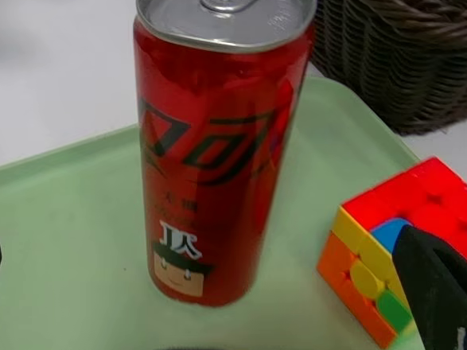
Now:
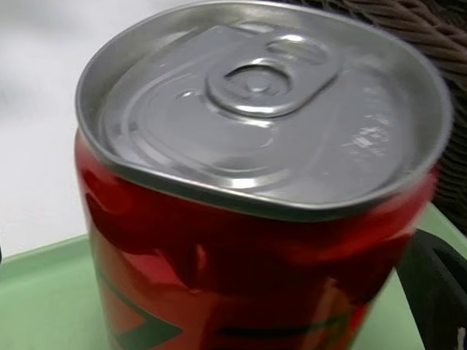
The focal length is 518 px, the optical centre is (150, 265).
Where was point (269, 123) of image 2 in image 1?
[231, 15]
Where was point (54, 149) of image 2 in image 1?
[71, 75]
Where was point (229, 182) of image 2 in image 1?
[212, 39]
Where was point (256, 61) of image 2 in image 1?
out of view
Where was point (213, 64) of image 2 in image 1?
out of view
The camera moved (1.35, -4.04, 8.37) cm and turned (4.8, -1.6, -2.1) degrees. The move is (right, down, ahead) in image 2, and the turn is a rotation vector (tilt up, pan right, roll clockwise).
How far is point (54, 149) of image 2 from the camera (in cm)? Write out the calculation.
Match in image 1: (71, 75)
Lens distortion: small
Corrected for the turn = (71, 75) rotated by (-4.8, 1.6, 2.1) degrees = (94, 121)
Shift in x = 94 − 54 = 40 px
Pixels from centre = 94 − 150 = -56 px
Depth = (focal length × move right − pixels from centre × move ahead) ÷ shift = (518 × 1.35 − (-56) × 8.37) ÷ 40 = (699.3 − (-468.72)) ÷ 40 = 1168.02 ÷ 40 = 29.2 cm
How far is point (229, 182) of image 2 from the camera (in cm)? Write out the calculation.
Match in image 1: (212, 39)
Lens distortion: small
Corrected for the turn = (212, 39) rotated by (-4.8, 1.6, 2.1) degrees = (232, 91)
Shift in y = 91 − 182 = -91 px
Pixels from centre = 91 − 265 = -174 px
Depth = (focal length × move down − pixels from centre × move ahead) ÷ shift = (518 × (-4.04) − (-174) × 8.37) ÷ (-91) = (-2092.72 − (-1456.38)) ÷ (-91) = -636.34 ÷ (-91) = 7.0 cm
